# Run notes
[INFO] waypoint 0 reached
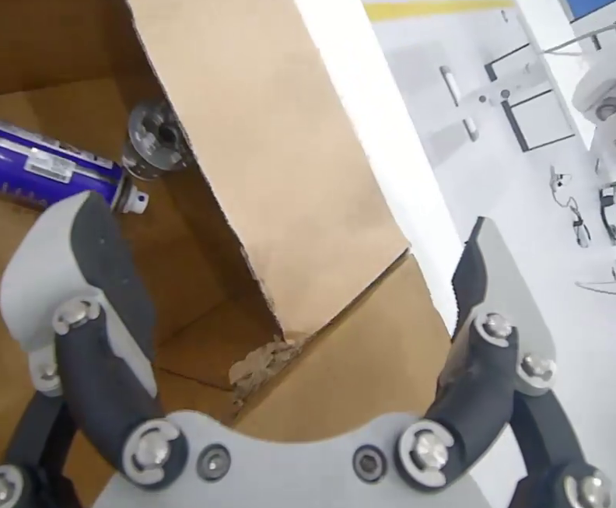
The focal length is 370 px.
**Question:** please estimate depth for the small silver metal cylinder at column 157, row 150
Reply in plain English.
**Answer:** Roughly 25.2 centimeters from the viewpoint.

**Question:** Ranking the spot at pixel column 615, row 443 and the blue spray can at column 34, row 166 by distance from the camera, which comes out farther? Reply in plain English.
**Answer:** The spot at pixel column 615, row 443 lies farther out.

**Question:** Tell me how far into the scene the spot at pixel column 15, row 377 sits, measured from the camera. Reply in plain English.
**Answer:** Close to 23.0 centimeters.

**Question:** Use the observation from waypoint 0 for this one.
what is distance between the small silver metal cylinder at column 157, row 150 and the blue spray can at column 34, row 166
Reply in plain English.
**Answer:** Close to 7.7 centimeters.

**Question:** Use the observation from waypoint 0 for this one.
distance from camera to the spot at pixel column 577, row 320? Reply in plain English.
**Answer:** I'd estimate 272.2 centimeters.

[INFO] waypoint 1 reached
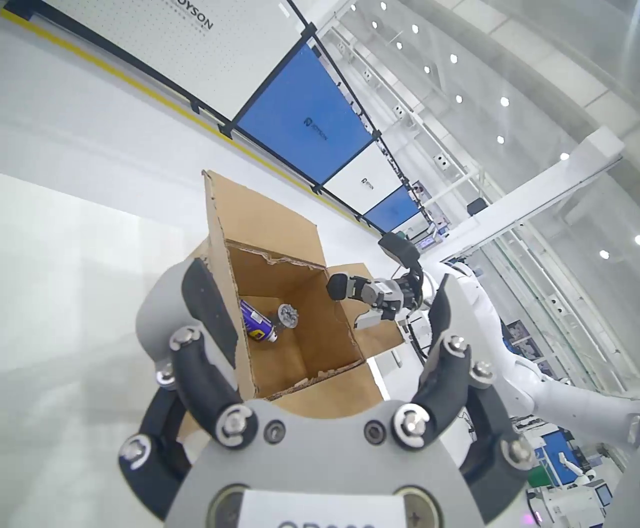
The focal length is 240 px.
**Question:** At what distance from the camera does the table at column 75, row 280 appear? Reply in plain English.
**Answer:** Somewhere near 31.8 centimeters.

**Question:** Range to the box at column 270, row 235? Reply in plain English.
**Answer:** 45.4 centimeters.

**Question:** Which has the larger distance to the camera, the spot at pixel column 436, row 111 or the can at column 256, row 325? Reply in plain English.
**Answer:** The spot at pixel column 436, row 111, I'd say.

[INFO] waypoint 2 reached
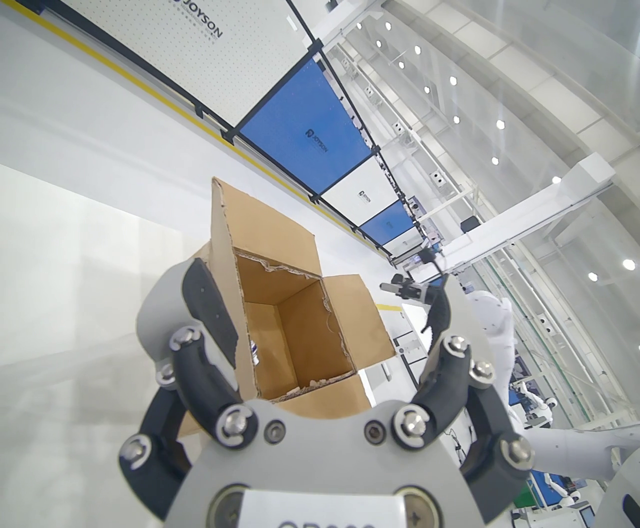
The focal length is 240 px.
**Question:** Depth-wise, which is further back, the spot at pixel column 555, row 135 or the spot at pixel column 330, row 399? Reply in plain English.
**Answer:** The spot at pixel column 555, row 135 is deeper.

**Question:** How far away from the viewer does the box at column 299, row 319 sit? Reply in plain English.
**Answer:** 57.5 centimeters from the camera.

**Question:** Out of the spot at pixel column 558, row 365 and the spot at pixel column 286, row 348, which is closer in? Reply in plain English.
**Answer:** The spot at pixel column 286, row 348.

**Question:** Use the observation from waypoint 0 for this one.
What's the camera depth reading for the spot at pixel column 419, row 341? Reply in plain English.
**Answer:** I'd say 25.1 centimeters.

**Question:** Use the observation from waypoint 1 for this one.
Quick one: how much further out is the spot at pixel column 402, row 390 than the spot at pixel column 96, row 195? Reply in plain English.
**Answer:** Estimated 120.2 centimeters.

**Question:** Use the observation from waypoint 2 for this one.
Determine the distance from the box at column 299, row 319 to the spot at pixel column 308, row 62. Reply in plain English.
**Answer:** They're about 227.3 centimeters apart.

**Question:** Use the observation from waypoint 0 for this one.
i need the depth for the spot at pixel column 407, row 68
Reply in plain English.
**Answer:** The spot at pixel column 407, row 68 sits about 181.9 centimeters away.

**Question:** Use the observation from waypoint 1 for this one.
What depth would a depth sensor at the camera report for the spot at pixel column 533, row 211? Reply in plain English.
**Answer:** It's about 412.3 centimeters away.

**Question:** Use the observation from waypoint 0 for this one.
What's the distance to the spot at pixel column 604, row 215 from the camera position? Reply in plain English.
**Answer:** 350.9 centimeters or so.

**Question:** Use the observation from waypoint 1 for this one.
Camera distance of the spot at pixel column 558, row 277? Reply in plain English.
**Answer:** 521.8 centimeters or so.

